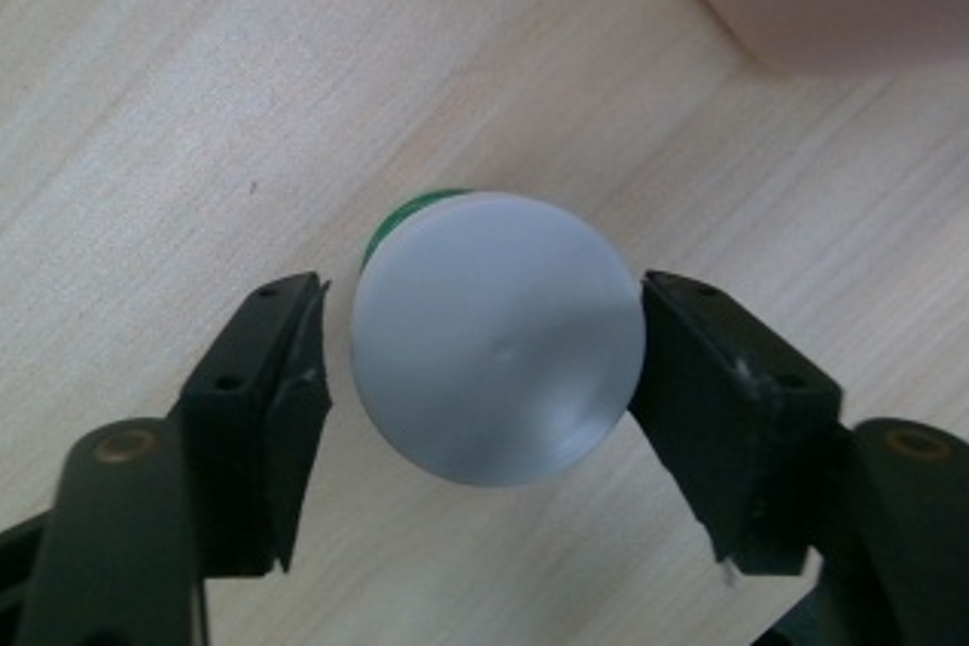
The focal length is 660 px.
Query: Please work out how wide the white disc is.
Result: 3.7 centimetres or so.
Query: Looking at this photo, what's the depth of the white disc?
Result: The white disc sits about 7.7 centimetres away.
